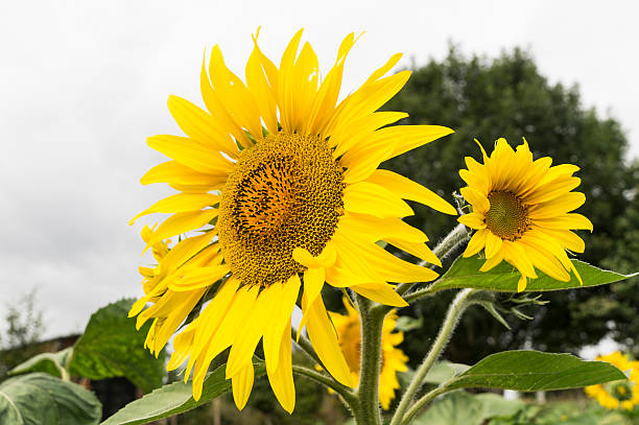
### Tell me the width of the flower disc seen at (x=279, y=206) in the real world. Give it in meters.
I'd estimate 0.091 m.

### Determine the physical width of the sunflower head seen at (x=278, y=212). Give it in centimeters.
Around 22.0 cm, I'd say.

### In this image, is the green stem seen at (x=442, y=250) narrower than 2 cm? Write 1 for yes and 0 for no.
1

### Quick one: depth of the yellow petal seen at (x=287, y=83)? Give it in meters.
The depth is 0.495 m.

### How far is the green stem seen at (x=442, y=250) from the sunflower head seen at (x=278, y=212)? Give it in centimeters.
It's about 9.7 cm.

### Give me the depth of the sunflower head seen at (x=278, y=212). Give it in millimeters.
About 498 mm from the camera.

